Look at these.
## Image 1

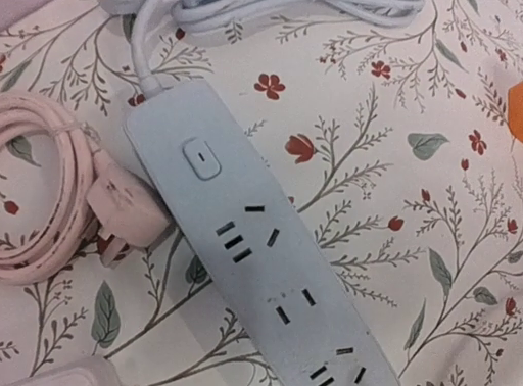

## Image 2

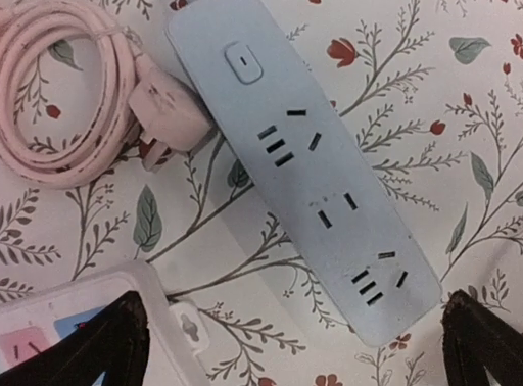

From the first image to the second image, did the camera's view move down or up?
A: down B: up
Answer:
A
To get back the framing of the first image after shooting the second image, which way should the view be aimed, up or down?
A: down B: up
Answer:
B
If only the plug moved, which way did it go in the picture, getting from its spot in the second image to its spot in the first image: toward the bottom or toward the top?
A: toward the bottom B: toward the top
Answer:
A
